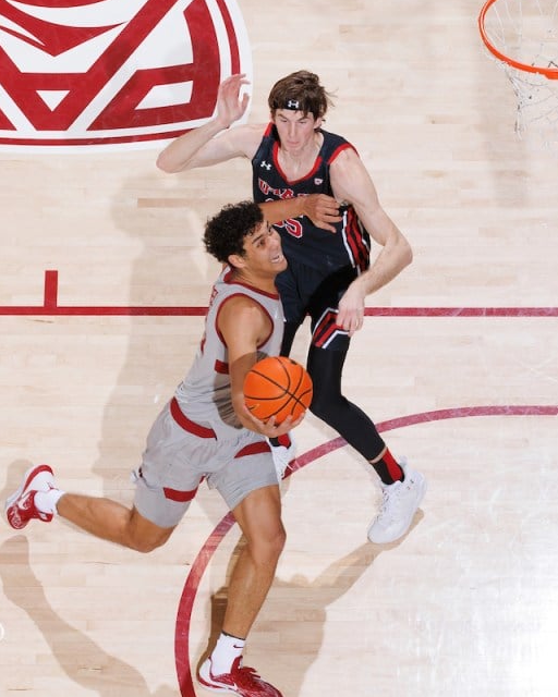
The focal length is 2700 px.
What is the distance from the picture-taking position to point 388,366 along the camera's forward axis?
14112 mm

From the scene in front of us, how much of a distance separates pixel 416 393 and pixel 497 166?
1894 millimetres

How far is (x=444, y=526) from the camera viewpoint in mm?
13278

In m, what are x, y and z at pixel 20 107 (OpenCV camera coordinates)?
(-1.51, -1.41, 15.69)

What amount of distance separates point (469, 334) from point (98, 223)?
2.22 meters

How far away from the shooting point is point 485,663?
1263 cm

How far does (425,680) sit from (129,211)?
373 centimetres

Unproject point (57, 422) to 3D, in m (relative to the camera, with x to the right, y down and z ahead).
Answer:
(-1.14, 0.38, 13.87)

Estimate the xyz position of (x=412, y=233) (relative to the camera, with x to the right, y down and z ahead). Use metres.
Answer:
(0.74, -0.63, 14.87)

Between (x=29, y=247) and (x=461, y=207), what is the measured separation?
241 cm

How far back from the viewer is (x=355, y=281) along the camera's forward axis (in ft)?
39.7

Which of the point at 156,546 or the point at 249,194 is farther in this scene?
the point at 249,194

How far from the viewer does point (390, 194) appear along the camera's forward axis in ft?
49.5

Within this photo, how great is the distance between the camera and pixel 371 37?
52.9 ft

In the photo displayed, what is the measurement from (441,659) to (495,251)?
2947mm

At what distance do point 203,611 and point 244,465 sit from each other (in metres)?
1.29

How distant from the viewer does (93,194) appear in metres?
15.2

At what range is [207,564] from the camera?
13146mm

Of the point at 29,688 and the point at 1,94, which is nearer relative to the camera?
the point at 29,688

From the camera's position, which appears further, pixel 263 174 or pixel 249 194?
pixel 249 194

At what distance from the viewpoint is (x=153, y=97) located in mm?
15788
